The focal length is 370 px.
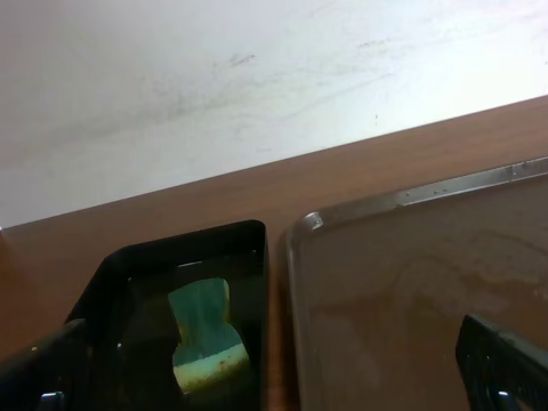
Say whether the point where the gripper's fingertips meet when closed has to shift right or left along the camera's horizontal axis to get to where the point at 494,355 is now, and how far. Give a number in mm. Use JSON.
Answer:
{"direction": "right", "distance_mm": 48}

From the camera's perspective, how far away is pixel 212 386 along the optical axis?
282 millimetres

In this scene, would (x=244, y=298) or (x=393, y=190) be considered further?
(x=393, y=190)

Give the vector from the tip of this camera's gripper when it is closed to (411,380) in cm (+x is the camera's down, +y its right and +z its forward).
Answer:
(8.4, 9.2, 15.0)

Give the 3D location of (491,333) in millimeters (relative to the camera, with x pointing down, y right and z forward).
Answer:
(28, 48, 81)

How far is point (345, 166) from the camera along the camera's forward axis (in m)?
0.548

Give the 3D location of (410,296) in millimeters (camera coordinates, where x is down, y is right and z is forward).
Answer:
(76, 114, 307)

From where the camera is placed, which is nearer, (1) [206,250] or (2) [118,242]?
(1) [206,250]

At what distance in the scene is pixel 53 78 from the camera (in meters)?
0.562

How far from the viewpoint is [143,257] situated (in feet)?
1.376

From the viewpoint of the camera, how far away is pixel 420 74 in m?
0.566

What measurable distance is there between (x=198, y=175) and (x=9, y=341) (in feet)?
1.151

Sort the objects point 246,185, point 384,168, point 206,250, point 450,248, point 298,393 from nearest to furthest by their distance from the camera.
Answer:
point 298,393 < point 450,248 < point 206,250 < point 384,168 < point 246,185

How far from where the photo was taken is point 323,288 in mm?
341

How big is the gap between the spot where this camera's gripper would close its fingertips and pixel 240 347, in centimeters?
20.2

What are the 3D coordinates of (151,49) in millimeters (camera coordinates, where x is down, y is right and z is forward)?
(-229, -180, 544)

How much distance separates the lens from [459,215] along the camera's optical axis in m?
0.380

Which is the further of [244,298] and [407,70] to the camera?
[407,70]

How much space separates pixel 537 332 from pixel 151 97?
1.828ft

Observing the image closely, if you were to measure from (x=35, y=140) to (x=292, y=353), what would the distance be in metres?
0.562

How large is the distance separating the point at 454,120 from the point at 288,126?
0.878 ft

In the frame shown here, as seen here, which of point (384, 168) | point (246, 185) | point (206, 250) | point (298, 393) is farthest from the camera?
point (246, 185)

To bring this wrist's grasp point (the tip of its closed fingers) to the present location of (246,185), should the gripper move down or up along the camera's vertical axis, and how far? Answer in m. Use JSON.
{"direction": "up", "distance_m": 0.065}

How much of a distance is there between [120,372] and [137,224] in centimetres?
27.9

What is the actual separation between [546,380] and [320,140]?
56.9 cm

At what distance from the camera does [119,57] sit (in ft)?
1.799

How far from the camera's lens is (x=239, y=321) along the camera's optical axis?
33.1 centimetres
